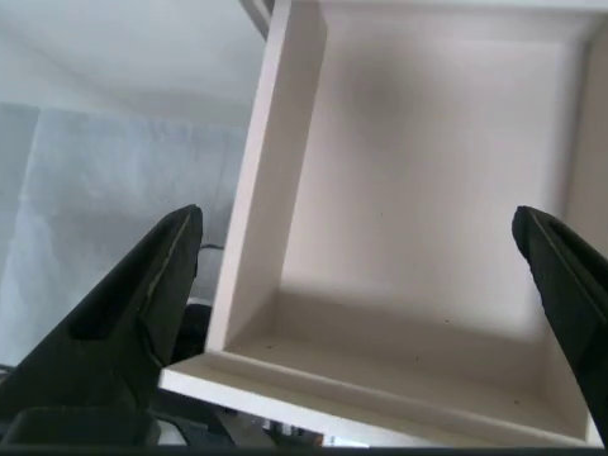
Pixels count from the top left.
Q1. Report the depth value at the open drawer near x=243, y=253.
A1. 42.3 cm

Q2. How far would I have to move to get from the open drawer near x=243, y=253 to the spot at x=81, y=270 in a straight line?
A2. 87.4 cm

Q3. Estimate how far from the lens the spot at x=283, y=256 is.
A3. 53.4 cm

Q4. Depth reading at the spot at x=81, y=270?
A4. 111.9 cm

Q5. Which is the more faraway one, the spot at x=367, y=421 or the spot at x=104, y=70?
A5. the spot at x=104, y=70

